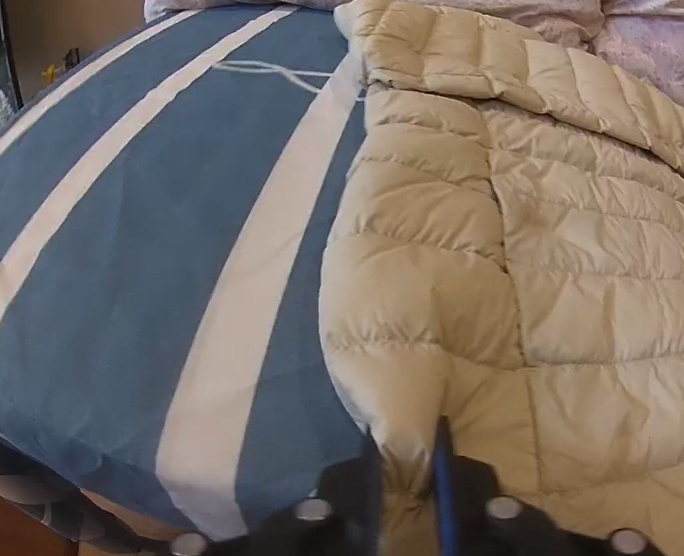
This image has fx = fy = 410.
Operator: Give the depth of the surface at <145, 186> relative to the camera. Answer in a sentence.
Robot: The range from the camera to the surface at <145, 186> is 19.9 cm.
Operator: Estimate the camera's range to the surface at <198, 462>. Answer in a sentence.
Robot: The image puts the surface at <198, 462> at a depth of 11.6 cm.
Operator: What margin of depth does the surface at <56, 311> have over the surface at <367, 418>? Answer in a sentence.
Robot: The distance from the camera to the surface at <56, 311> minus the distance to the surface at <367, 418> comes out to 3.9 cm.
